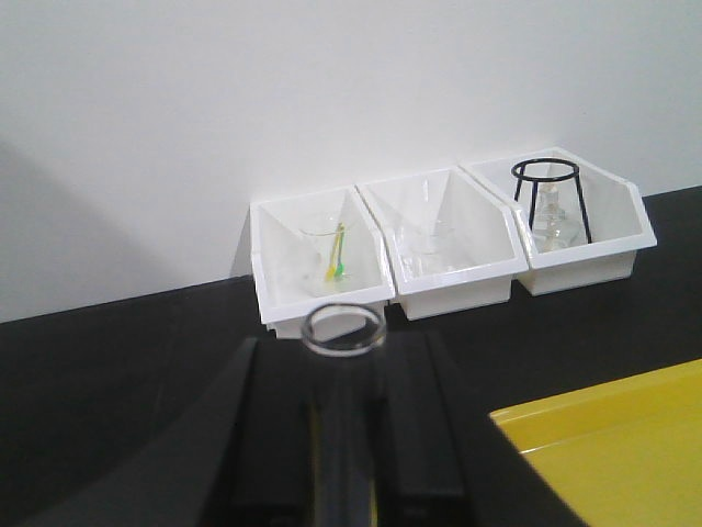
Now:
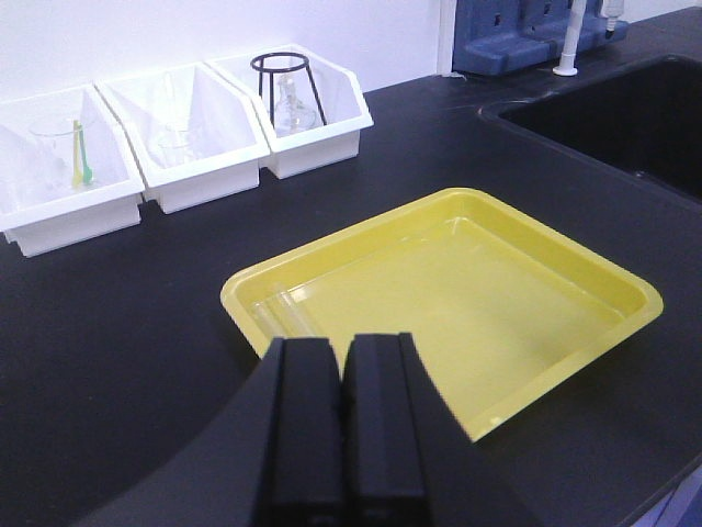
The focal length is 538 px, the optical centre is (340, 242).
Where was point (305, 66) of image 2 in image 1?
[574, 175]
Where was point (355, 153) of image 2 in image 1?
[629, 273]
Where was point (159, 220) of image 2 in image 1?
[402, 326]
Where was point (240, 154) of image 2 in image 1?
[495, 267]
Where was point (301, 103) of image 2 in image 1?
[563, 213]
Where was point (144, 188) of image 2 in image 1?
[394, 295]
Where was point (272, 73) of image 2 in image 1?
[537, 182]
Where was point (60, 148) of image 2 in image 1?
[320, 244]
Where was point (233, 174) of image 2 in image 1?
[484, 286]
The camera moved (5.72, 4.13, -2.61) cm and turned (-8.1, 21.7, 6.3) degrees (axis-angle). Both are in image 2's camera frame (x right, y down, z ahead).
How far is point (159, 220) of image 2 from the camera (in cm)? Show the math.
In image 1: (402, 326)
Lens distortion: small
Without the rotation = (402, 326) rotated by (8.1, -21.7, -6.3) degrees = (200, 254)
Parallax in x = 200 - 159 = 41 px
Pixels from centre = 200 - 340 = -140 px
Depth = (focal length * move right - pixels from centre * move ahead) / parallax = (538 * 5.72 - (-140) * (-2.61)) / 41 = (3077.36 - 365.4) / 41 = 2711.96 / 41 = 66.1 cm
